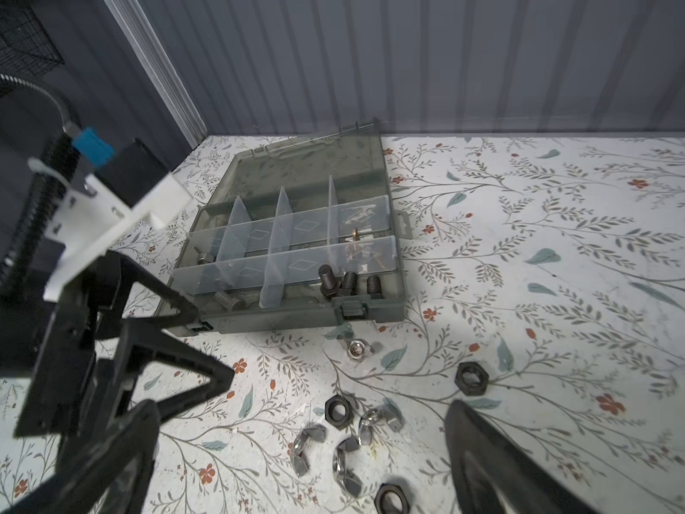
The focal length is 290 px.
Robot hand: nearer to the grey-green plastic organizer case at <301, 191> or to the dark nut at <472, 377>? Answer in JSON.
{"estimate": "dark nut"}

